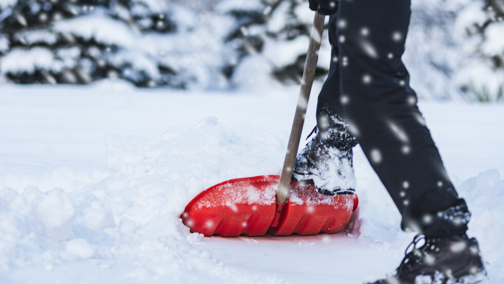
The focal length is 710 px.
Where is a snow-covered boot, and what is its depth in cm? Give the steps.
Location: (327, 155)
Edges: (327, 194), (328, 104)
Span in the image = sqrt((328 - 327)**2 + (194 - 104)**2) = 90 px
True span ~ 23.8 cm
Distance from the camera = focal length * true span / span in the image = 710 * 23.8 / 90 = 187.8 cm
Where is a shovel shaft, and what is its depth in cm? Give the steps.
Location: (301, 108)
Edges: (280, 202), (320, 14)
Span in the image = sqrt((320 - 280)**2 + (202 - 14)**2) = 192 px
True span ~ 49.2 cm
Distance from the camera = focal length * true span / span in the image = 710 * 49.2 / 192 = 181.9 cm
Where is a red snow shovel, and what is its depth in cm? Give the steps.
Location: (273, 190)
Edges: (244, 234), (324, 16)
Span in the image = sqrt((324 - 244)**2 + (234 - 16)**2) = 232 px
True span ~ 62.5 cm
Distance from the camera = focal length * true span / span in the image = 710 * 62.5 / 232 = 191.3 cm
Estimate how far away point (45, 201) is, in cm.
167.7
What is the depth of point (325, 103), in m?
1.887
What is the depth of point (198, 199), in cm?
189.5
